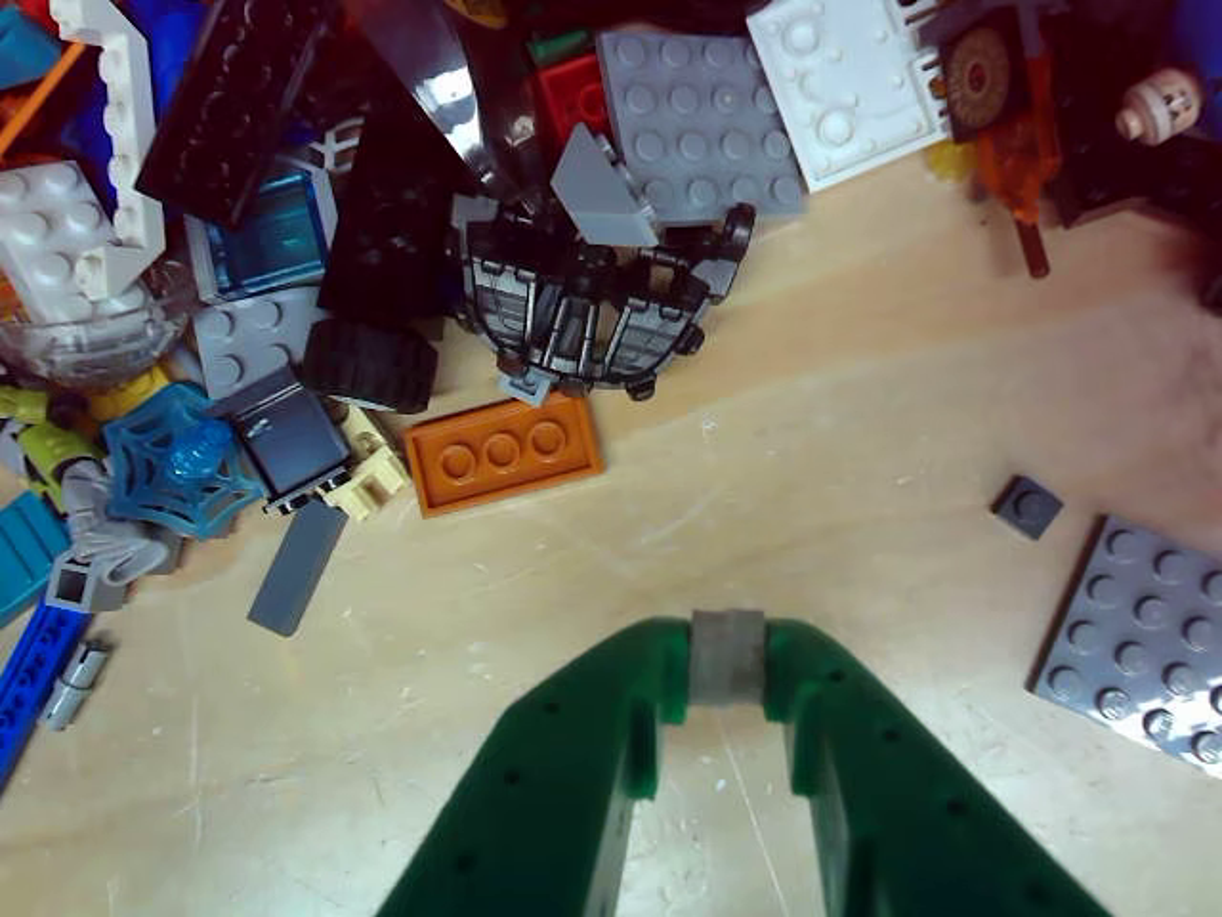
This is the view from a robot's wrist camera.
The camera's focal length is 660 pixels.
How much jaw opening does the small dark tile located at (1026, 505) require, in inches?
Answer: 0.5
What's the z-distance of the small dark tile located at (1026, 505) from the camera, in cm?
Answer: 13.9
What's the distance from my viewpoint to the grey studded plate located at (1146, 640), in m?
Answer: 0.135
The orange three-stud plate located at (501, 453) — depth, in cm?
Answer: 14.5
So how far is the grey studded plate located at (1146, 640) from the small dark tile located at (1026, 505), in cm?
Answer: 3.6
